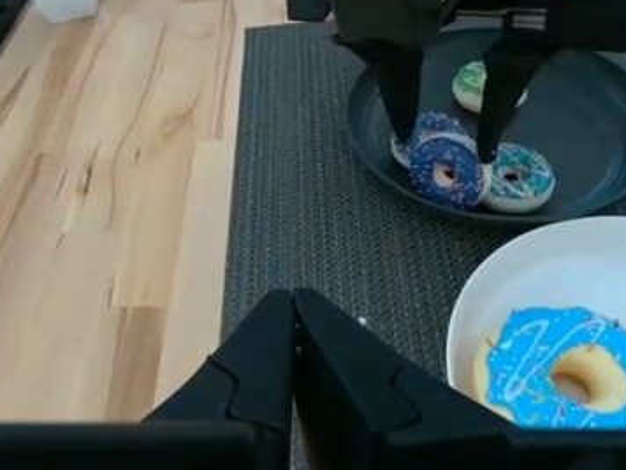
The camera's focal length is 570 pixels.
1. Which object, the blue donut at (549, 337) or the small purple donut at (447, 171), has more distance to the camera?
the small purple donut
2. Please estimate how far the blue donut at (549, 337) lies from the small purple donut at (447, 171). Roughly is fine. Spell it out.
five inches
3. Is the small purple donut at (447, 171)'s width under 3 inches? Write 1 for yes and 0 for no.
1
